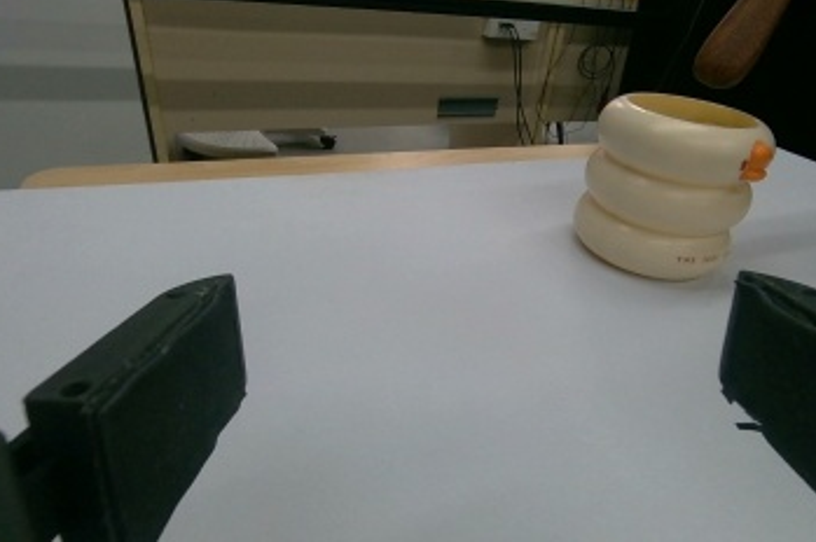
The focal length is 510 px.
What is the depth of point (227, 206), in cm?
35.3
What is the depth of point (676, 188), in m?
0.293
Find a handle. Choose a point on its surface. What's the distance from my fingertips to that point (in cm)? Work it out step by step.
Where the fingertips would meet: pixel (471, 295), depth ≈ 11.4 cm
Handle: pixel (735, 43), depth ≈ 28.7 cm
Forward = object depth - fingertip depth = 28.7 - 11.4 = 17.3 cm
Right of the fingertips ≈ 16.5 cm
Down from the fingertips ≈ -13.2 cm
Straight-line distance = √(forward² + right² + down²) = √(17.3² + 16.5² + (-13.2)²) = 27.3 cm
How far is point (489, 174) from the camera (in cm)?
45.7
